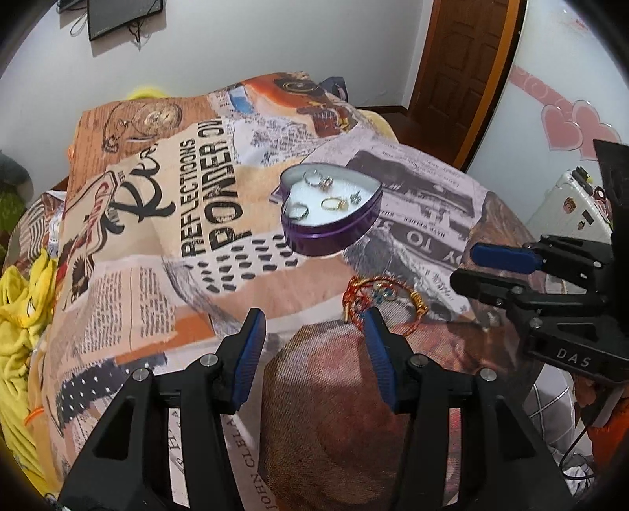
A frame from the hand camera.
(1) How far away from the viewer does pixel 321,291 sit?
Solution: 189 mm
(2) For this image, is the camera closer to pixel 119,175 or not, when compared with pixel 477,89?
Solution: yes
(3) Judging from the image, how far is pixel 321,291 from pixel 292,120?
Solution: 344 mm
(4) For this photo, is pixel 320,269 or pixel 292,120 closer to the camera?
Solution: pixel 320,269
